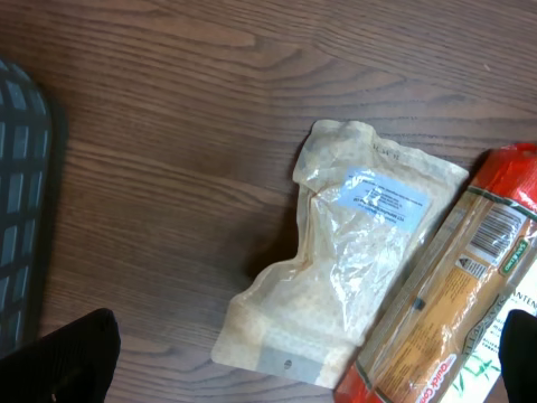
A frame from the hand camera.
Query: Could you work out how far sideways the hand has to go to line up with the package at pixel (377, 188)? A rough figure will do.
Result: Right 6 cm
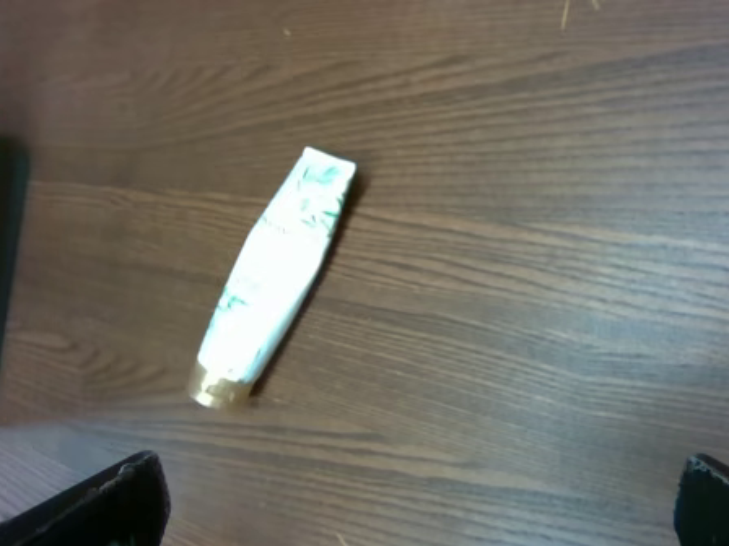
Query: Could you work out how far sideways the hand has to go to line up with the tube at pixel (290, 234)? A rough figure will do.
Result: Left 10 cm
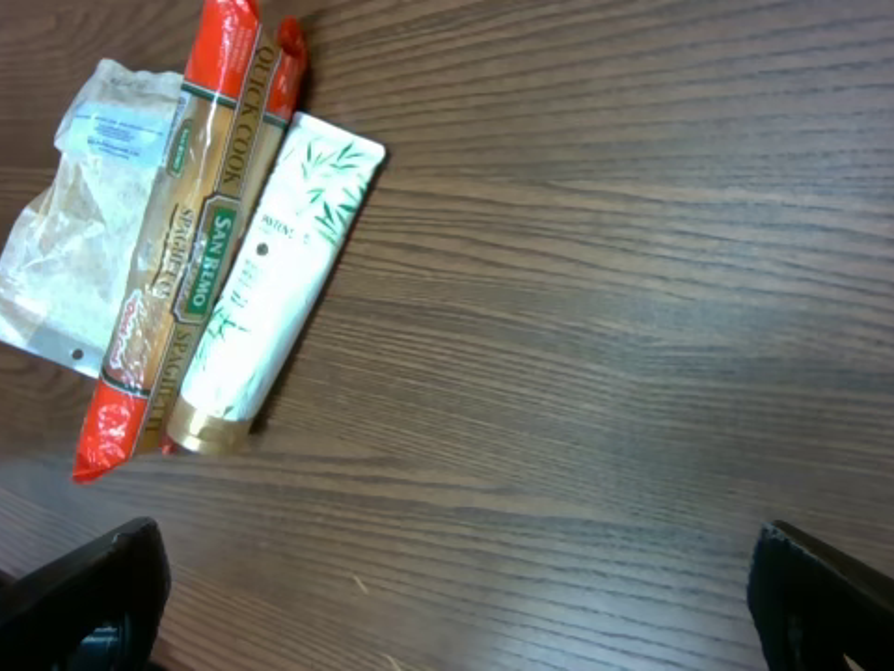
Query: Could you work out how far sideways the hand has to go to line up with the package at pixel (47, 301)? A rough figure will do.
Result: Left 29 cm
